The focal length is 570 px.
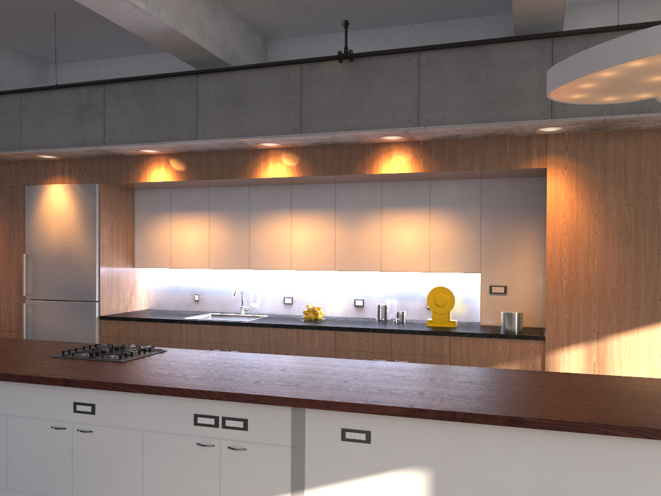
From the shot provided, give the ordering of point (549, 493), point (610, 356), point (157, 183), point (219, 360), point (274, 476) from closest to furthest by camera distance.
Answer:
point (549, 493) → point (274, 476) → point (219, 360) → point (610, 356) → point (157, 183)

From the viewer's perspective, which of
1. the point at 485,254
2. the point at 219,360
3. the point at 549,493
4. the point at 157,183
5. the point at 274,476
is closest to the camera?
the point at 549,493

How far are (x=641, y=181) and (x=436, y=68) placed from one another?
186cm

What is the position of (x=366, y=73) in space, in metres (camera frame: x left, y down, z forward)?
(-0.09, -1.52, 4.66)

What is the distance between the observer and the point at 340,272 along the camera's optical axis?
6.08 metres

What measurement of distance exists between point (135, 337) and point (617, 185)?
477cm

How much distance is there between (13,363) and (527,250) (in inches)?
167

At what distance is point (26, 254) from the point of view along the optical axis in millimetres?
6261

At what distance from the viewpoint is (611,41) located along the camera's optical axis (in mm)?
2830

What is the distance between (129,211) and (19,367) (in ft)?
9.96

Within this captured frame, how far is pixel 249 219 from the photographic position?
20.1 feet

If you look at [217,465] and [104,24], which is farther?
[104,24]

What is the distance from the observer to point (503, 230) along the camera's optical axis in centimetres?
536

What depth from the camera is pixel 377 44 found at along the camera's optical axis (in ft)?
18.7

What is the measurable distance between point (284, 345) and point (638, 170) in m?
3.41

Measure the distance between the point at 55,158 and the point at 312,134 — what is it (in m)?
3.13

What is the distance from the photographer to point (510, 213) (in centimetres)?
535

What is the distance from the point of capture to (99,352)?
431cm

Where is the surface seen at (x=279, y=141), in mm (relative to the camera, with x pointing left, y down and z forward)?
(672, -1062, 5114)

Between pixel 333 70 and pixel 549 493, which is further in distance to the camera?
pixel 333 70

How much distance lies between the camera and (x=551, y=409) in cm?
280

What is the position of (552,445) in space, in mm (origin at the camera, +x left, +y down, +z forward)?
(-948, 887, 2735)

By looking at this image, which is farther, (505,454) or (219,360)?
(219,360)
